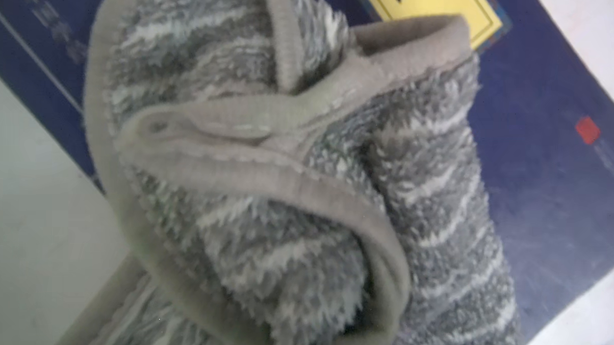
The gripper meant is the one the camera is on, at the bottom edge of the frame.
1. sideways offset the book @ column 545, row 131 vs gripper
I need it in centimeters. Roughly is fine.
It's 6 centimeters right.
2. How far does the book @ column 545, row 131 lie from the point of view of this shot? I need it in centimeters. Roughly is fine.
10 centimeters, roughly.
